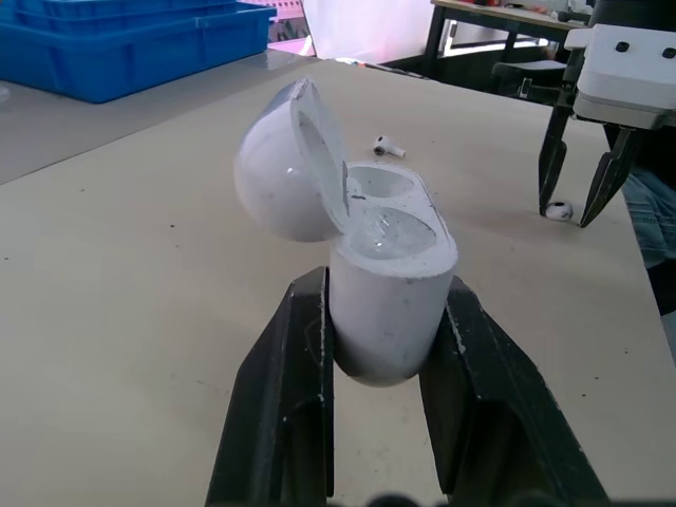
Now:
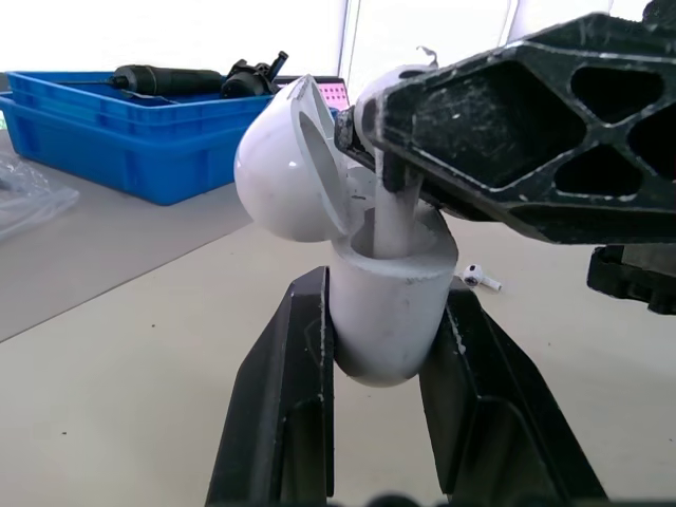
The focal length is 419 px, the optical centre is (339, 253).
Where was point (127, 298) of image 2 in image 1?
[61, 172]
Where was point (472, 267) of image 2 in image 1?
[380, 138]
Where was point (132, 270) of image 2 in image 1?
[66, 153]
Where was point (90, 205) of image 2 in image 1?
[24, 105]
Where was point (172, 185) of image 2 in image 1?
[102, 82]
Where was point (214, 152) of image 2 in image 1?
[142, 50]
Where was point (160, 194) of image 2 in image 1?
[91, 92]
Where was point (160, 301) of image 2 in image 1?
[91, 173]
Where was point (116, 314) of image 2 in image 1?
[51, 183]
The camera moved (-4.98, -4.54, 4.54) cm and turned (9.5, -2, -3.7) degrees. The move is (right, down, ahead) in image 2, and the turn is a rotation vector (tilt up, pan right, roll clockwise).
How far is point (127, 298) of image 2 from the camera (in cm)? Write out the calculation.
Same point in image 1: (61, 172)
Lens distortion: small
Corrected for the turn = (61, 172) rotated by (-9.5, 2, 3.7) degrees = (90, 227)
Disparity in y = 227 - 298 = -71 px
Pixels from centre = 227 - 253 = -26 px
Depth = (focal length * move down - pixels from centre * move ahead) / disparity = (419 * (-4.54) - (-26) * 4.54) / (-71) = (-1902.26 - (-118.04)) / (-71) = -1784.22 / (-71) = 25.1 cm
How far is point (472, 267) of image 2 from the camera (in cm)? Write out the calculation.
Same point in image 1: (380, 138)
Lens distortion: small
Corrected for the turn = (380, 138) rotated by (-9.5, 2, 3.7) degrees = (398, 213)
Disparity in x = 398 - 472 = -74 px
Pixels from centre = 398 - 339 = 59 px
Depth = (focal length * move right - pixels from centre * move ahead) / disparity = (419 * (-4.98) - 59 * 4.54) / (-74) = (-2086.62 - 267.86) / (-74) = -2354.48 / (-74) = 31.8 cm
